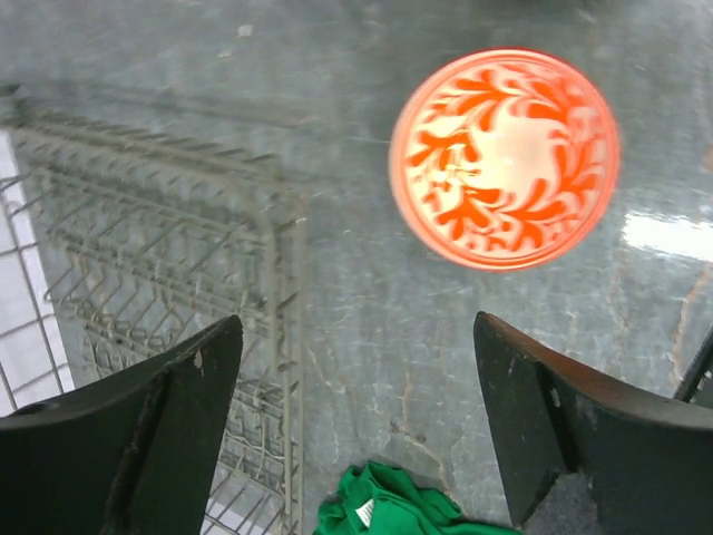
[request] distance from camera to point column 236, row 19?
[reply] ~0.323 metres
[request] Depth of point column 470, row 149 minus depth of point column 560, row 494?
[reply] ~0.186 metres
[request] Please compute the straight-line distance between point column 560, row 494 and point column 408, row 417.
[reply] ~0.328 metres
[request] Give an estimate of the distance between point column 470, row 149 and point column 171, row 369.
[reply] ~0.227 metres
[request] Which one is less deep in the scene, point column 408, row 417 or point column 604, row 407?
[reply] point column 604, row 407
